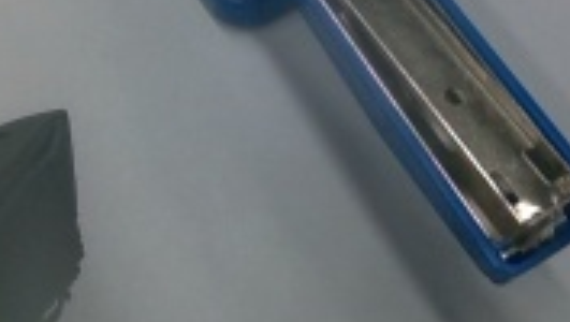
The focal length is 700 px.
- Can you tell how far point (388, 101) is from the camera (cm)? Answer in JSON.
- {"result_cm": 12.9}
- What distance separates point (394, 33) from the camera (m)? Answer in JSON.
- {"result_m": 0.132}
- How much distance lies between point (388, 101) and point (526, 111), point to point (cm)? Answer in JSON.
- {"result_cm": 2.4}
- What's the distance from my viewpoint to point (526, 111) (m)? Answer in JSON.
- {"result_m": 0.123}
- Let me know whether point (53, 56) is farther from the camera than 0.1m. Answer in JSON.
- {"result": true}
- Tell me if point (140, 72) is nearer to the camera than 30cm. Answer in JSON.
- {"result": true}
